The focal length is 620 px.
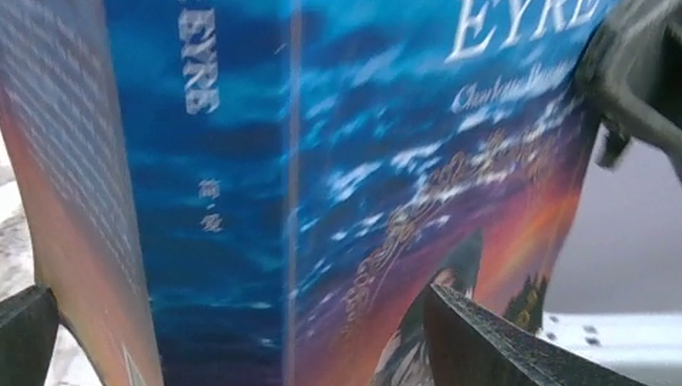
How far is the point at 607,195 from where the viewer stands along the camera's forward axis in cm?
73.0

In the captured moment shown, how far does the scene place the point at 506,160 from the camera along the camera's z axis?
15.6 centimetres

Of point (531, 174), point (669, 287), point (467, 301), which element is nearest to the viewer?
point (467, 301)

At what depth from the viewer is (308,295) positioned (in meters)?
0.112

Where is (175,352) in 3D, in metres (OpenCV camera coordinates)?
(-0.029, 0.028, 0.104)

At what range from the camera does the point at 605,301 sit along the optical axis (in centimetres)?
78.2

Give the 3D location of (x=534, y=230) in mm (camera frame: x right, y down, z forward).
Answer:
(60, 12, 200)

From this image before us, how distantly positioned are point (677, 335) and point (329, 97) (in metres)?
0.476

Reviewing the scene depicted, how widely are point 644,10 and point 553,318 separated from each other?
1.226 ft

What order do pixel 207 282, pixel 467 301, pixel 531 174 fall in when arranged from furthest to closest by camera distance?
pixel 531 174, pixel 467 301, pixel 207 282

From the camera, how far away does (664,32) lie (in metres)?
0.187

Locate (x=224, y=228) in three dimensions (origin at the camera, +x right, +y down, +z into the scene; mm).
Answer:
(-18, 5, 94)

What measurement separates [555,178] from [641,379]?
35.6cm

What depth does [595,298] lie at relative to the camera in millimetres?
787

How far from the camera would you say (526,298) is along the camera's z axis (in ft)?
0.757

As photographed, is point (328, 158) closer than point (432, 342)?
Yes

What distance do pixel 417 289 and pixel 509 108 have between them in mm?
48

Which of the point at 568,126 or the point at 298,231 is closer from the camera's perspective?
the point at 298,231

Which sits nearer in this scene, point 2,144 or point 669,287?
point 2,144

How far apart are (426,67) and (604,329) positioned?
0.438 meters

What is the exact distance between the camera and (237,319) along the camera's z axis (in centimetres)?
10.4

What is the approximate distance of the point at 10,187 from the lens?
0.445 m
